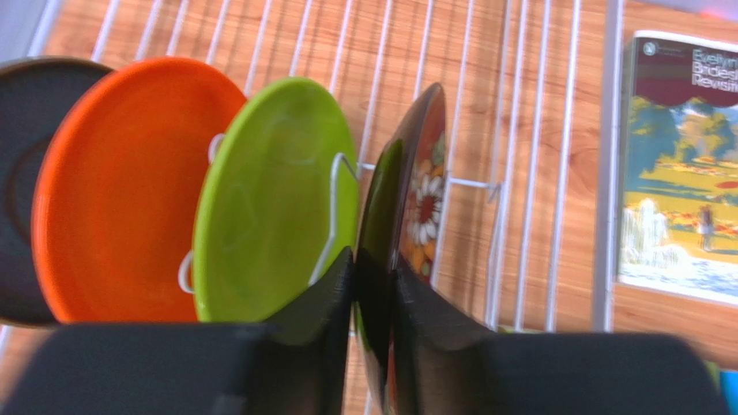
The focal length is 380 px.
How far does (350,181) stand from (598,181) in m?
0.193

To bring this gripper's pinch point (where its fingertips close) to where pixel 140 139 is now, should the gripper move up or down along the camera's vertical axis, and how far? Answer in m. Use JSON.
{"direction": "up", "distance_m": 0.049}

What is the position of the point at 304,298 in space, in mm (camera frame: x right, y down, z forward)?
(-17, 22, 94)

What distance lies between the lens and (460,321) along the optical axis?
3.08 inches

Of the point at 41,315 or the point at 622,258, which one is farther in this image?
the point at 622,258

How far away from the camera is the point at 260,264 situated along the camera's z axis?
0.525 ft

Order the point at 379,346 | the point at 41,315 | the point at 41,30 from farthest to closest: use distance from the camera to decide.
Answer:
the point at 41,30, the point at 41,315, the point at 379,346

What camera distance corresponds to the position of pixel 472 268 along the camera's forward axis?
0.270 m

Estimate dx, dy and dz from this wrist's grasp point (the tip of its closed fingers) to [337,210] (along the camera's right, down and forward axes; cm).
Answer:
(-2.0, -1.9, 6.3)

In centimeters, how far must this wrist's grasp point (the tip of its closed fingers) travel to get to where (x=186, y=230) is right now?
10.0

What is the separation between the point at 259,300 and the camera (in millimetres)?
160

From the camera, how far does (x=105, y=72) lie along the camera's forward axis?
201 millimetres

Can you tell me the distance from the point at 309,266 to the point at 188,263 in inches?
2.33

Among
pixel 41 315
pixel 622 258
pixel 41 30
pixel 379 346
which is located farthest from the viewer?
pixel 41 30

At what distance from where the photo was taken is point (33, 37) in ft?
0.974

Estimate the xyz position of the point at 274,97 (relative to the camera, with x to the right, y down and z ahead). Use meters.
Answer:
(-0.042, -0.048, 0.157)

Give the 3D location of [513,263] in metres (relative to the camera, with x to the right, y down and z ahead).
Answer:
(0.101, 0.038, 0.272)

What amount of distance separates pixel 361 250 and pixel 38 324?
0.564ft

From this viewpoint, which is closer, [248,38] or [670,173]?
[670,173]

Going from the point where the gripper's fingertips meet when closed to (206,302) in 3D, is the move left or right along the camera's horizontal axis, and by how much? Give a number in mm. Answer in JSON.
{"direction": "left", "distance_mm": 58}

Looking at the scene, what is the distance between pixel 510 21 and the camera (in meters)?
0.307

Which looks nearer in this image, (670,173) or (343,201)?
(343,201)

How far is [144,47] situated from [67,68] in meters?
0.126

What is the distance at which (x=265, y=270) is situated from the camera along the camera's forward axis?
16.4cm

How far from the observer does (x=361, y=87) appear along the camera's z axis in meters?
0.293

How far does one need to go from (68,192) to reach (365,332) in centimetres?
11.6

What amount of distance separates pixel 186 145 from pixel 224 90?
0.131 ft
